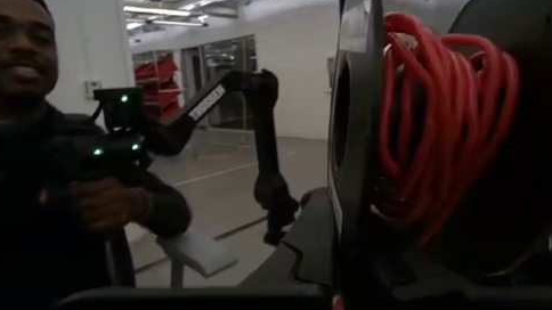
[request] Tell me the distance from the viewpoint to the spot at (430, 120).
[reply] 88 millimetres, roughly.
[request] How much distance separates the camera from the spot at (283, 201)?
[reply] Close to 865 millimetres.
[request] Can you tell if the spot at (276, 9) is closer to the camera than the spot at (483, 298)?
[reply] Nope
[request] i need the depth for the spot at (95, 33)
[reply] 2482 millimetres from the camera.
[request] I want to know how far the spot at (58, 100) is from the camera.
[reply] The camera is 2343 millimetres from the spot at (58, 100).
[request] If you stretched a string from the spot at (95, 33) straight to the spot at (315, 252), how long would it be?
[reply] Close to 2814 millimetres.
